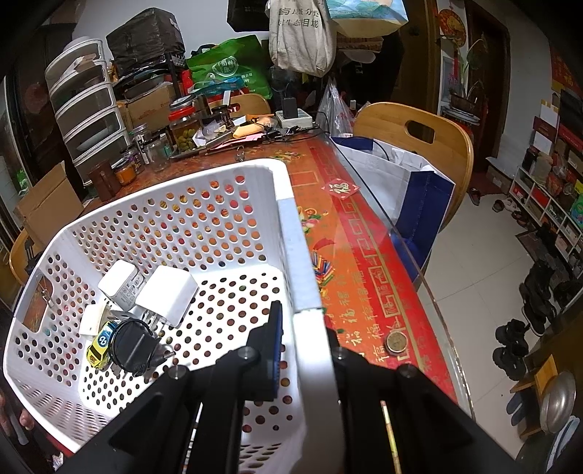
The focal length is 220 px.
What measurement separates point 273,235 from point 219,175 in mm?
77

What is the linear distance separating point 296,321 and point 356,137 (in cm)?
62.9

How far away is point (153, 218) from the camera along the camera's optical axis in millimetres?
197

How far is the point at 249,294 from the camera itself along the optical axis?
22.3 cm

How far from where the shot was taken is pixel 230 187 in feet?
0.675

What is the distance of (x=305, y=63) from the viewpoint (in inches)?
22.96

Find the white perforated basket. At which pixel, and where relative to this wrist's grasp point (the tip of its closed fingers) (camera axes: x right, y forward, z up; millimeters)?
[291,233], offset (0, -24, 44)

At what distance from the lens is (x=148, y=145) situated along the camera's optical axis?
0.499 m

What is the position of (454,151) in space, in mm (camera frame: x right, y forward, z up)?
(359, 352, 214)

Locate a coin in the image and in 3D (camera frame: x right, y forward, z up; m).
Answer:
(396, 343), at (0.099, 0.175, -0.085)

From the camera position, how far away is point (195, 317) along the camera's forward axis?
0.207 metres

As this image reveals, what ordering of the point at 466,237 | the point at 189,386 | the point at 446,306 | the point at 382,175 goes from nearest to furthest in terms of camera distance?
the point at 189,386
the point at 382,175
the point at 446,306
the point at 466,237

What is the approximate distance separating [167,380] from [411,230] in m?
0.571

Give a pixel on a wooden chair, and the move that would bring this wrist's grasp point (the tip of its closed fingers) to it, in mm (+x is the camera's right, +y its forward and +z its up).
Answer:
(418, 145), offset (338, 339, 310)

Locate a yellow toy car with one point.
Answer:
(99, 345)

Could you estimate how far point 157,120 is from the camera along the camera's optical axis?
820 mm

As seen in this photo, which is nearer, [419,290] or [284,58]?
[419,290]

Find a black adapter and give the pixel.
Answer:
(133, 345)

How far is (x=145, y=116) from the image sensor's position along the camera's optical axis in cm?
78.3

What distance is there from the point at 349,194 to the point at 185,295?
281 mm

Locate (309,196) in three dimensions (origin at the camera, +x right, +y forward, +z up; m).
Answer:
(0.033, 0.354, 0.086)
